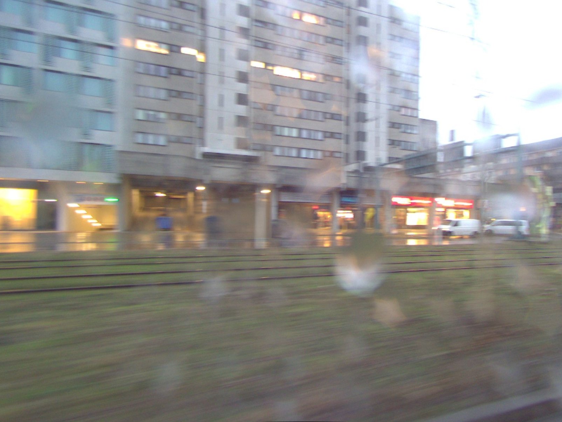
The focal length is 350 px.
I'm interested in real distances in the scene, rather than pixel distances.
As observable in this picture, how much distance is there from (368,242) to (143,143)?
3488cm

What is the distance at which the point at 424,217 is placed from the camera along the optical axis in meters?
44.7

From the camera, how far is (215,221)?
2846 cm

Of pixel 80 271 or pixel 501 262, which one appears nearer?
pixel 80 271

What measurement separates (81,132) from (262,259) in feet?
92.0

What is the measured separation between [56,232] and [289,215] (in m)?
29.3

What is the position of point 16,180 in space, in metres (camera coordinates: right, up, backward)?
(-22.64, 2.48, -31.49)

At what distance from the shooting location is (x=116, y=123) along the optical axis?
31917 millimetres

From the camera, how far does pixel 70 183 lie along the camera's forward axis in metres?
32.8

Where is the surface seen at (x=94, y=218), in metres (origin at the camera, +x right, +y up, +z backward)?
(-25.09, -1.05, -48.78)

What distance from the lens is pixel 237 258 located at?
10.2m

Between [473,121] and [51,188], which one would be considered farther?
[51,188]

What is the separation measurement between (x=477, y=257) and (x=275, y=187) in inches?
1535

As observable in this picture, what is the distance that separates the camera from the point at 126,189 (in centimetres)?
3695

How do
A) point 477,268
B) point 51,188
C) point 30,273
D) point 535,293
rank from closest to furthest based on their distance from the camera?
point 477,268, point 535,293, point 30,273, point 51,188

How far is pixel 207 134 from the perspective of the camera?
43.7m

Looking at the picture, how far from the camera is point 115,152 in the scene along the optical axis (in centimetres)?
2928

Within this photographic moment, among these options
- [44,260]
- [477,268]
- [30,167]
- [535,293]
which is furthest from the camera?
[30,167]

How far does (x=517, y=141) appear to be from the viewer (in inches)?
802

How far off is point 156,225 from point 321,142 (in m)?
27.2

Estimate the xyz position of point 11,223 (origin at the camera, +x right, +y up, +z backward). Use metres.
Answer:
(-23.20, -1.08, -31.65)

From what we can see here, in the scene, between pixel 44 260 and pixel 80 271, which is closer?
pixel 80 271

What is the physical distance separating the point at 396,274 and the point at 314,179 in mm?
29536
